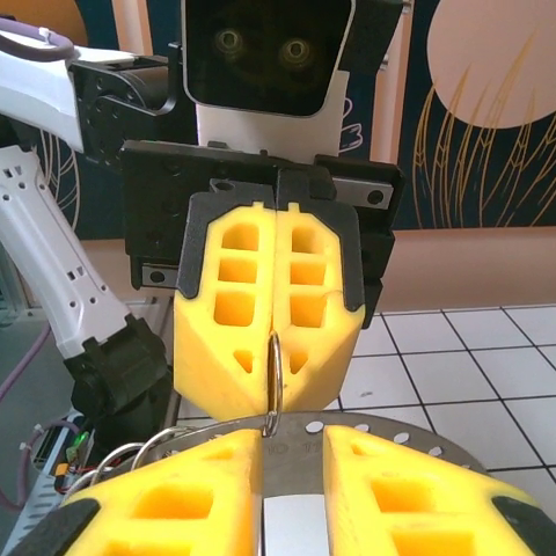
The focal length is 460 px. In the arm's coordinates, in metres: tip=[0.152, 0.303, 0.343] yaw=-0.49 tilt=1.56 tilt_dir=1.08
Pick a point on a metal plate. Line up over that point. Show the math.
Metal plate: at (294, 452)
Spot straight below the gripper: below the image
Error right in the image ≈ 0.001 m
Error up in the image ≈ 0.006 m
Image right, in the arm's axes = (cos(yaw), sin(yaw)) = (cos(-0.49), sin(-0.49)) = (0.882, -0.471)
Image up, in the arm's axes = (-sin(yaw), cos(yaw)) = (0.471, 0.882)
Move = error right × image right + error up × image up = 0.001 × (0.882, -0.471) + 0.006 × (0.471, 0.882) = (0.004, 0.005) m
Goal = tip + move = (0.152, 0.303) + (0.004, 0.005) = (0.156, 0.308) m
Distance to move = √(0.004² + 0.005²) = 0.006 m
Lined up already (within 0.02 m)? 0.006 < 0.02, so yes
